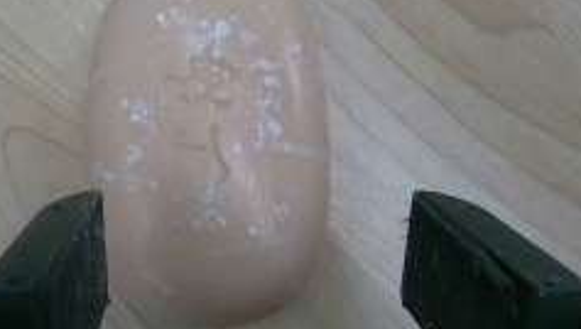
[request] How far does the surface at (516, 246) lie from the point of view of this shot? A rough figure will do.
[reply] approximately 80 mm
[request] How far does the surface at (13, 190) lie from the point of view of this shot? A rough figure will do.
[reply] approximately 137 mm
[request] How far does the surface at (192, 89) lie from the point of view of this shot? A rough figure will do.
[reply] approximately 118 mm
[request] How far does the surface at (361, 138) lie from the point of view of this shot? A rough figure will do.
[reply] approximately 146 mm
